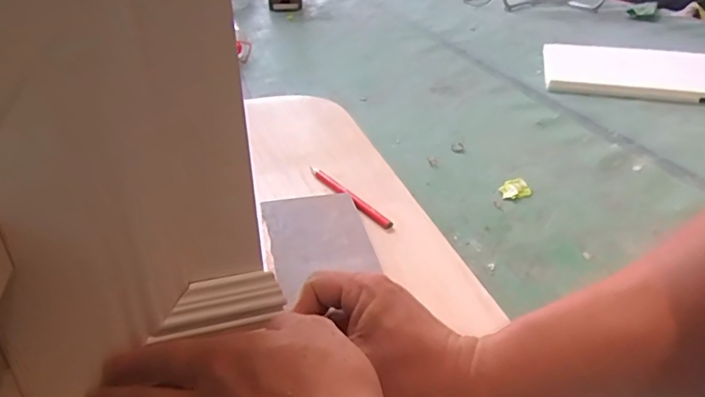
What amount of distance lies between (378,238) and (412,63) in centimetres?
130.5

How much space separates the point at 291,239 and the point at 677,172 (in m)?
0.881

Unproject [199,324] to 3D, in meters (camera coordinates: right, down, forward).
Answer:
(-0.092, 0.075, 0.315)

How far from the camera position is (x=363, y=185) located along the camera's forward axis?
63.6cm

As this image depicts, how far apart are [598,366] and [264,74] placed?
4.956 ft

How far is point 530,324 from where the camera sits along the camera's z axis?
305 mm

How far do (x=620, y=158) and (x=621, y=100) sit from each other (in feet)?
1.225

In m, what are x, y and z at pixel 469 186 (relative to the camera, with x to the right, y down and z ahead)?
(0.219, -0.023, 0.989)

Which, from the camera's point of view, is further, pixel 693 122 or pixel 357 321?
pixel 693 122

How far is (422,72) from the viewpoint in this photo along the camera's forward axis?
1.620 m

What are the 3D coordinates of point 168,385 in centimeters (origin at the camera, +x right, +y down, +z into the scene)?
(-9.9, 10.0, 28.3)

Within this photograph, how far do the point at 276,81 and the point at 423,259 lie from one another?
1240 mm

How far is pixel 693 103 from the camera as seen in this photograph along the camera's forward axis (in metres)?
1.369

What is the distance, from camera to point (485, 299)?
1.458ft

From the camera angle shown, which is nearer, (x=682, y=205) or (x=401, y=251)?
(x=401, y=251)

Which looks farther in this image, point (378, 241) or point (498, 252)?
point (498, 252)

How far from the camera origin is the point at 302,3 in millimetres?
2787

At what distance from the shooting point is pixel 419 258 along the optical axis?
0.499 meters

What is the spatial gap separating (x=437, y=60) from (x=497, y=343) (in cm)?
156.9

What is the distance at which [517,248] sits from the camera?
0.817 meters

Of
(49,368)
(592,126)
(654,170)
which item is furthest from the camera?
(592,126)

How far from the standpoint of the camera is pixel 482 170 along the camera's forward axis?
41.66 inches

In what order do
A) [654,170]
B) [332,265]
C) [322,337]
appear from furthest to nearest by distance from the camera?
[654,170]
[332,265]
[322,337]
